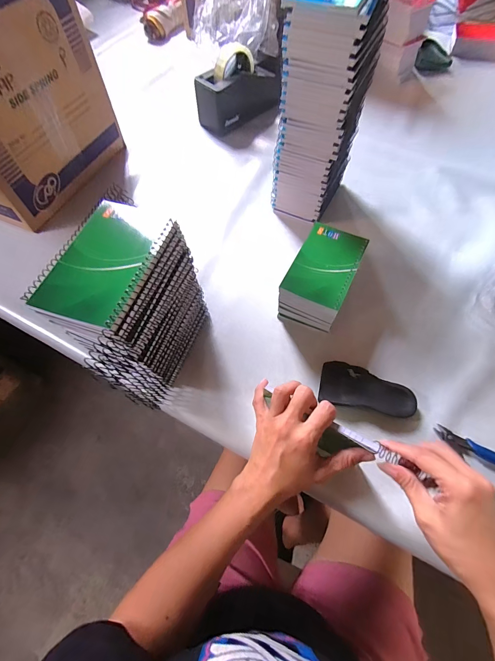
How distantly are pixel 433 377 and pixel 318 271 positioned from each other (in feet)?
0.70

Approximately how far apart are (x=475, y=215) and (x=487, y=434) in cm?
39.7

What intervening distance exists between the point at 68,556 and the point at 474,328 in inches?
50.63

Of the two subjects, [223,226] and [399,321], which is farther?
[223,226]

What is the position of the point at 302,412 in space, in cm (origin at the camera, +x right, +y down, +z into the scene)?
(5.7, 8.5, 31.7)

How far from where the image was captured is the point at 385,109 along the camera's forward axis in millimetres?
712

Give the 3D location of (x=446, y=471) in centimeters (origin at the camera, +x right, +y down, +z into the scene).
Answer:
(17.3, 12.2, 26.7)

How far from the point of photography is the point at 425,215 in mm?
570

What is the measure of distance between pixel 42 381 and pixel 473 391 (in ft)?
4.38

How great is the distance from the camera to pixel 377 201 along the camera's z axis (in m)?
0.58

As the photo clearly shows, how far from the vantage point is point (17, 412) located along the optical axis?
3.762 ft

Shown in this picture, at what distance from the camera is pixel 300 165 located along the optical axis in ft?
1.57

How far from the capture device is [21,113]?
0.45 m

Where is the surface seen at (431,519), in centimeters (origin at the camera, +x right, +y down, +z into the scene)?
(15.9, 16.3, 26.7)

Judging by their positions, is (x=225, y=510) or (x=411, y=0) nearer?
(x=225, y=510)

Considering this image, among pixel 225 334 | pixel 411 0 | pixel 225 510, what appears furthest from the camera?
pixel 411 0

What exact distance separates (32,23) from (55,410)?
113.3cm

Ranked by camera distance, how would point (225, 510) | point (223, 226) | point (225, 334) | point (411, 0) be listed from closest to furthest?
point (225, 510), point (225, 334), point (223, 226), point (411, 0)

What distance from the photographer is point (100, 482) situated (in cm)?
109.4

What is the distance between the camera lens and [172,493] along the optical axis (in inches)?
42.30

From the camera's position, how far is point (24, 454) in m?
1.11

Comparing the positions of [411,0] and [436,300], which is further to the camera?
[411,0]

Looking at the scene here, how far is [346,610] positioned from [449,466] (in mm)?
302
